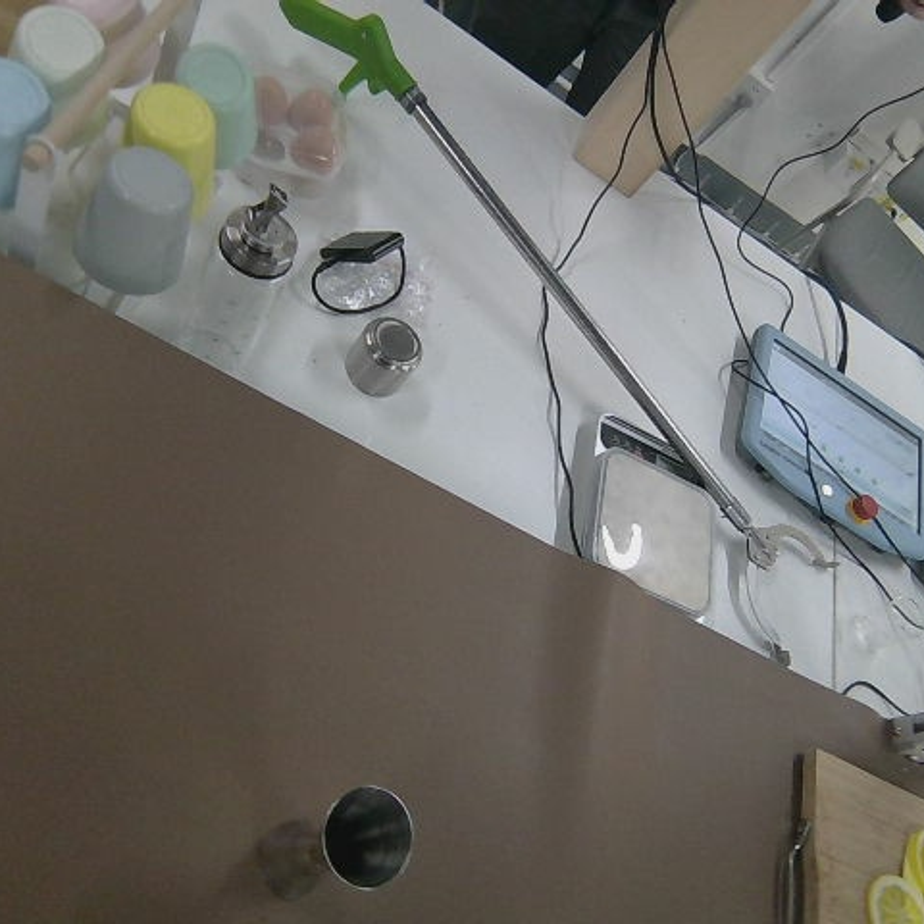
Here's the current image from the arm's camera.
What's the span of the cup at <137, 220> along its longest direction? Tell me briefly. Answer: Estimated 10.3 centimetres.
